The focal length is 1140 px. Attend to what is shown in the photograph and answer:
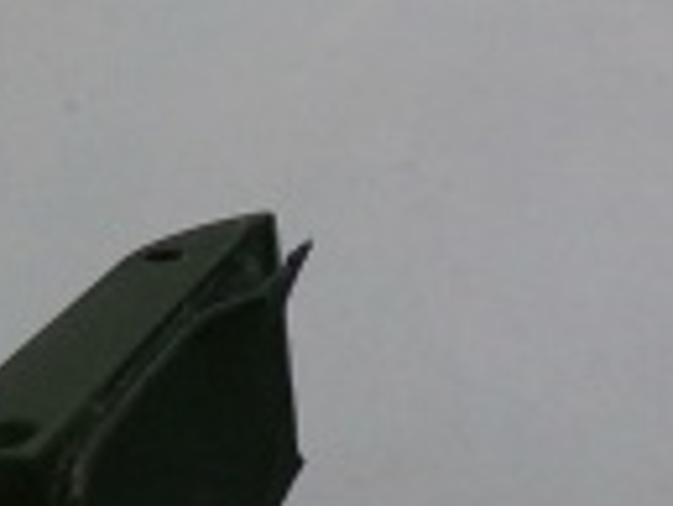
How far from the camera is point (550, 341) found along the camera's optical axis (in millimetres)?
203

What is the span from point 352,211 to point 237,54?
0.272 ft

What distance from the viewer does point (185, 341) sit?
3.32 inches

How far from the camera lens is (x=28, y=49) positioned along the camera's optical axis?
1.067ft

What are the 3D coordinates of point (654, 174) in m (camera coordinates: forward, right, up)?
(0.240, 0.069, 0.017)

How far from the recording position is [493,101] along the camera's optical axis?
275 millimetres

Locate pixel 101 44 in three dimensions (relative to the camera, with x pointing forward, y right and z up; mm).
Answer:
(324, -59, 55)

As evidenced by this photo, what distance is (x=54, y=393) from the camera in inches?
3.00

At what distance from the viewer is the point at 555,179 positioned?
0.244 metres

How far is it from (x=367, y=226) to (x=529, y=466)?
75mm

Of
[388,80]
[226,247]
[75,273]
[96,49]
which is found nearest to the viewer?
[226,247]

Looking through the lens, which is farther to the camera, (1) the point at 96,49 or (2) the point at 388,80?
(1) the point at 96,49

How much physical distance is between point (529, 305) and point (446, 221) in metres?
0.033

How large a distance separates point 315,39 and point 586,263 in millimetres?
122

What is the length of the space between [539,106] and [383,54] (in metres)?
0.050

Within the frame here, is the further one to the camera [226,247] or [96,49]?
[96,49]

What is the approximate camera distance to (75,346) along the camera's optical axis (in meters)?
0.082

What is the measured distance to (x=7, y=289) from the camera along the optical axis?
240 millimetres

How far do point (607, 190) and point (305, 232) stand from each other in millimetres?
64

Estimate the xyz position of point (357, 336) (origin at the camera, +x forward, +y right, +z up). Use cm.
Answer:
(21.3, 0.5, -1.5)

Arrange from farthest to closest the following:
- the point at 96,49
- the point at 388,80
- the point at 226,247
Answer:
1. the point at 96,49
2. the point at 388,80
3. the point at 226,247

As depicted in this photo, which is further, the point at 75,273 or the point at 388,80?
the point at 388,80

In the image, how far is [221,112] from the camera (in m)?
0.286
